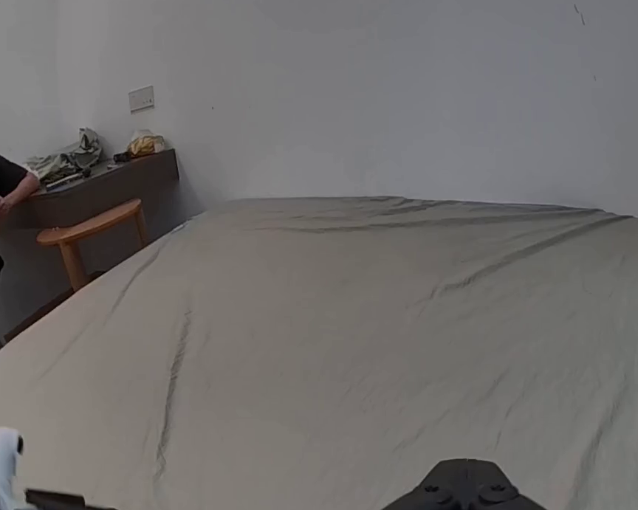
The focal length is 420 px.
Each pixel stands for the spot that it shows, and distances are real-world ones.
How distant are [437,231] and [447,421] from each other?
2.348 ft

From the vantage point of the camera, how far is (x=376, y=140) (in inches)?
55.96

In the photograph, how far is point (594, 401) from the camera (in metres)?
0.461

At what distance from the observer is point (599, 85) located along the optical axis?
1.012 metres

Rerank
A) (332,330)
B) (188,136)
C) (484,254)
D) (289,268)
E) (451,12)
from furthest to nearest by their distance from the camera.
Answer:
1. (188,136)
2. (451,12)
3. (289,268)
4. (484,254)
5. (332,330)

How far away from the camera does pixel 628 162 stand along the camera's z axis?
41.19 inches

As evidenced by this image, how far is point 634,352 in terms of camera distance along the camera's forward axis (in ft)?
1.715

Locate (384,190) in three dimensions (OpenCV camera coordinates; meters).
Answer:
(0.226, -0.229, 1.477)

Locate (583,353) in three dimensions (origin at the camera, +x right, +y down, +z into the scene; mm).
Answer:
(414, 158, 557)

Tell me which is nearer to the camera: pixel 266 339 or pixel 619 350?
pixel 619 350

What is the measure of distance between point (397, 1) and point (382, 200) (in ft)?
2.233

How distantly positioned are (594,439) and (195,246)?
1.191 metres

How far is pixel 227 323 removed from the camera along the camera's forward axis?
845 millimetres

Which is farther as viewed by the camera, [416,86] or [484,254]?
[416,86]

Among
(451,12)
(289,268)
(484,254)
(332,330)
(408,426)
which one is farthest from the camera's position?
(451,12)

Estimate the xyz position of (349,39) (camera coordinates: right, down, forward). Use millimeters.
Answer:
(58, -727, 1327)

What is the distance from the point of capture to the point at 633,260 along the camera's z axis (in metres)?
0.807

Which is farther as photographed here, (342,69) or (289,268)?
(342,69)

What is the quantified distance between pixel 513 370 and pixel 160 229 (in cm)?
187.2

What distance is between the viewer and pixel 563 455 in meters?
0.399

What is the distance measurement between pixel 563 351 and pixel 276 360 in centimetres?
47.9

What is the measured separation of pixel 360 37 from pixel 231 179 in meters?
0.778

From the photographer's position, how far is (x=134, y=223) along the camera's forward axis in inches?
63.76
